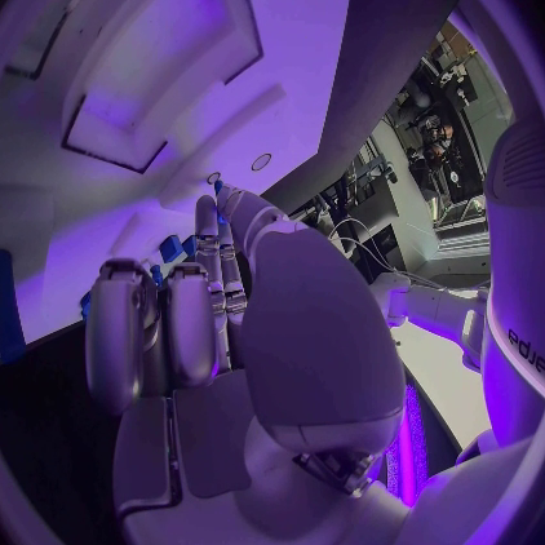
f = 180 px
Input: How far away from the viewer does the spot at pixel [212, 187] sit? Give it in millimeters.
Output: 143mm.
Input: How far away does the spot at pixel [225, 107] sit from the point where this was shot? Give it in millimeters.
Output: 82mm.
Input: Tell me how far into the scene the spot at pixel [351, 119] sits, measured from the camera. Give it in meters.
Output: 0.201m.
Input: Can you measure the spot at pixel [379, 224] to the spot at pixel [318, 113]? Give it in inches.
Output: 62.2in.
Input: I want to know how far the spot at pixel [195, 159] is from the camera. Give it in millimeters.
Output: 101mm.
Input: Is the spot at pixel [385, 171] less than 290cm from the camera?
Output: Yes.
